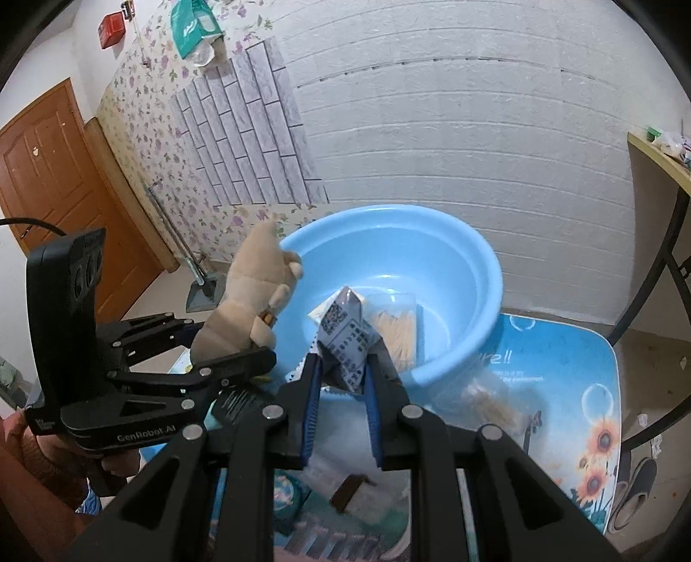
Which is at a greater distance from the camera, pixel <328, 518> or pixel <461, 122>?
pixel <461, 122>
Could you figure out which of the blue picture table seen at <561, 389> and pixel <133, 239> is farther away?
pixel <133, 239>
